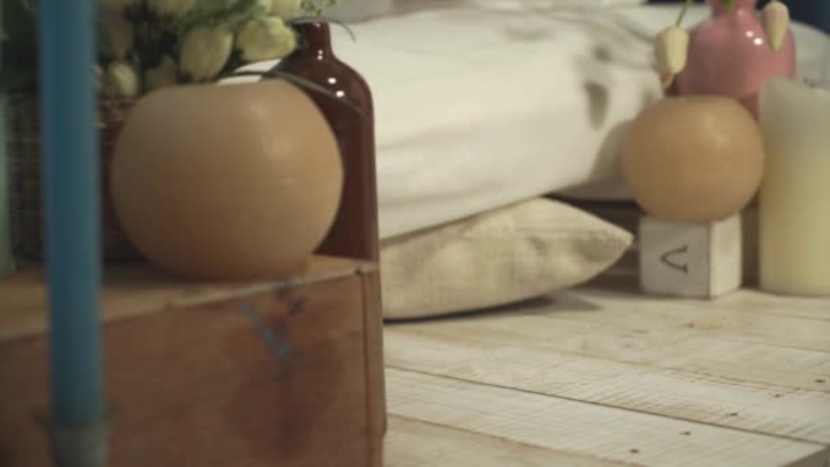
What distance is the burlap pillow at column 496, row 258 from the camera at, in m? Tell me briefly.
It's roughly 2.02 meters from the lens.
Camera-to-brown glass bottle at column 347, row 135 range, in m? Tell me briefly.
Roughly 1.53 meters.
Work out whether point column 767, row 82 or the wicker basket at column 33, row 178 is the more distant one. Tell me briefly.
Point column 767, row 82 lies farther out.
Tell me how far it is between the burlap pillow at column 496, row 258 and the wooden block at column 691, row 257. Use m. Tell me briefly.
Estimated: 0.24 meters.
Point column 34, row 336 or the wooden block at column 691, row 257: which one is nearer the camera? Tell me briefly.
Point column 34, row 336 is nearer.
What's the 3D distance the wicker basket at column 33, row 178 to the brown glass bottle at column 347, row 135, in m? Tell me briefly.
Best guess: 0.25 meters.
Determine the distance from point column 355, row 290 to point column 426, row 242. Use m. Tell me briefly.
About 0.62 meters, straight-line.
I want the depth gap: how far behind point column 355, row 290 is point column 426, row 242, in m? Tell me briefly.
0.62 meters more distance.
